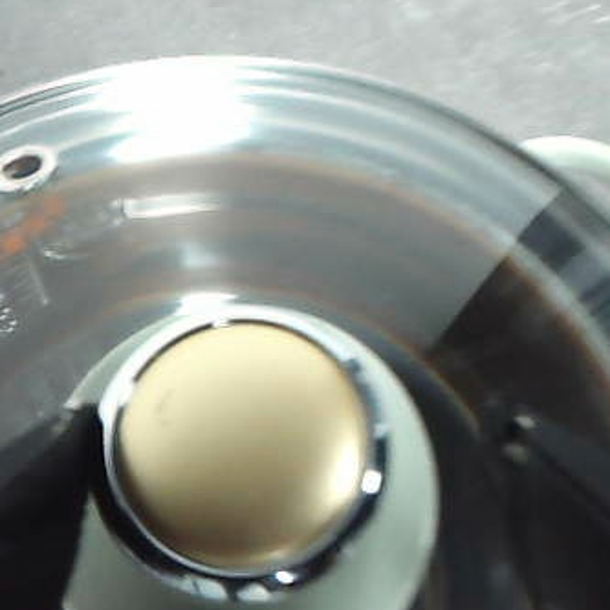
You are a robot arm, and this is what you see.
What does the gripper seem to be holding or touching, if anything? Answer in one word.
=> Knob
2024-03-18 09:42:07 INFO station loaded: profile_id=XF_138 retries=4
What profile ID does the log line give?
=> XF_138
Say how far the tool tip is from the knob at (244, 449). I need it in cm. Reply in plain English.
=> Close to 1.0 cm.
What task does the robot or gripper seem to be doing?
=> It seems to be lifting or placing a glass lid.
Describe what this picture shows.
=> A close view from above of a clear glass lid with a metal rim and a gold-topped knob on a pale green base, with a grey surface behind it and dark gripper parts near the knob.
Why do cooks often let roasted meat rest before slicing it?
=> Resting helps the meat keep more of its juices when it is cut.
